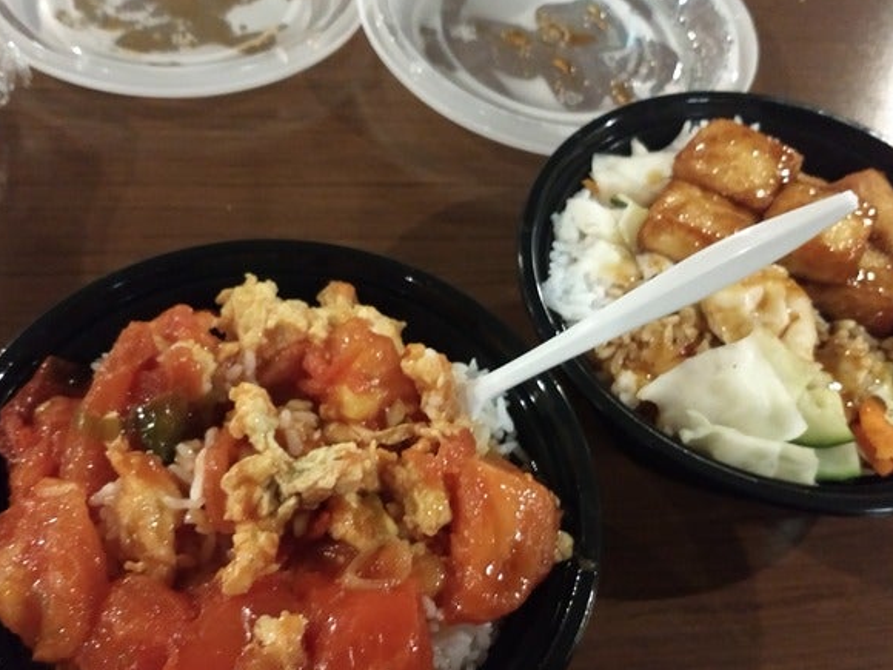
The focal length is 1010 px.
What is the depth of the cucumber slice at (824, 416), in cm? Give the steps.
Endpoints: (824, 384), (824, 447)
True span ≈ 2.3 cm
Span in pixels = 447 - 384 = 63 px
Depth = focal length · true span / span in pixels = 1010 · 2.3 / 63 = 36.9 cm
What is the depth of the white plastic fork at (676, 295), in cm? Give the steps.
Endpoints: (468, 392), (856, 198)
True span ≈ 13.0 cm
Span in pixels = √((856 - 468)² + (392 - 198)²) = 434 px
Depth = focal length · true span / span in pixels = 1010 · 13.0 / 434 = 30.3 cm
